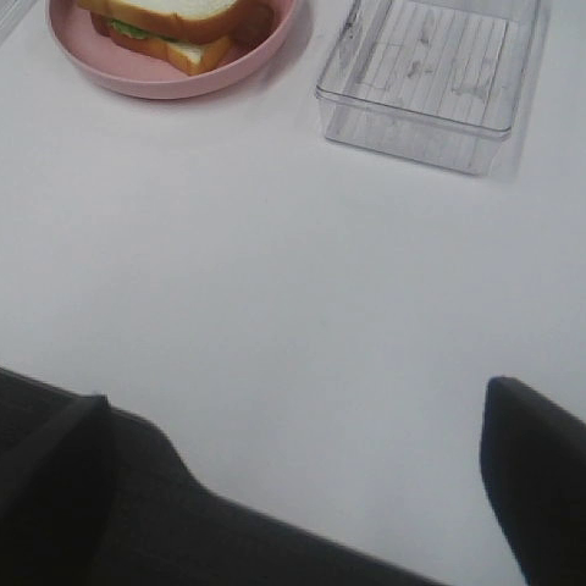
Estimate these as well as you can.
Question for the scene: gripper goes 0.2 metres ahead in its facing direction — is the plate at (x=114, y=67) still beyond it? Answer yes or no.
Yes
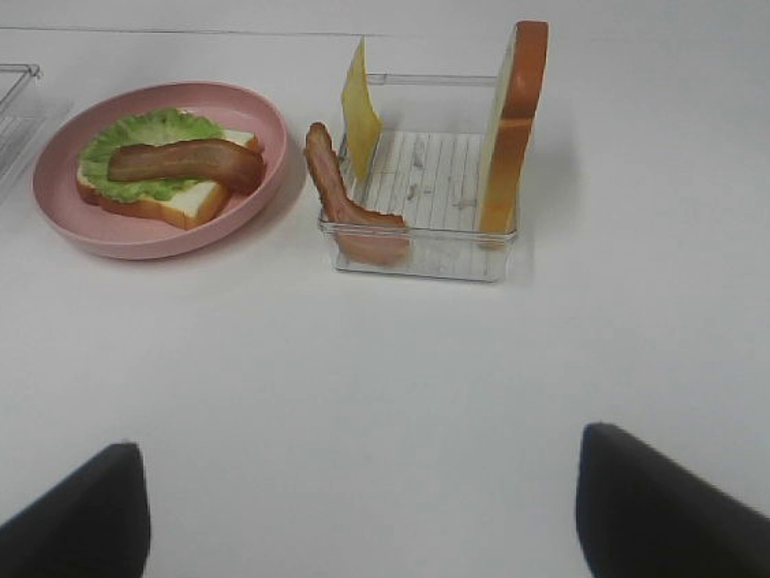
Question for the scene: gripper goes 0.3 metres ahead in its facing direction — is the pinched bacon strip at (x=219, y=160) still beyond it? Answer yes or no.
Yes
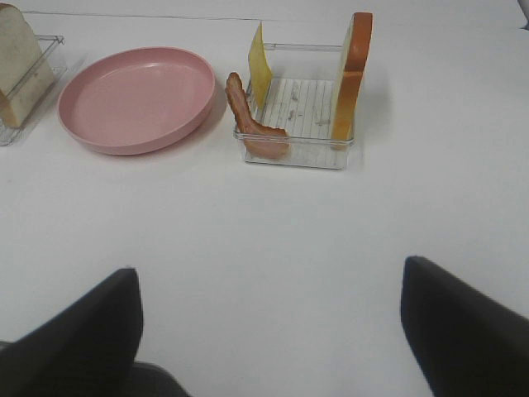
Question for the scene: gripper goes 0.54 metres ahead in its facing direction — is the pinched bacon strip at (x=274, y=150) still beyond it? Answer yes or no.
No
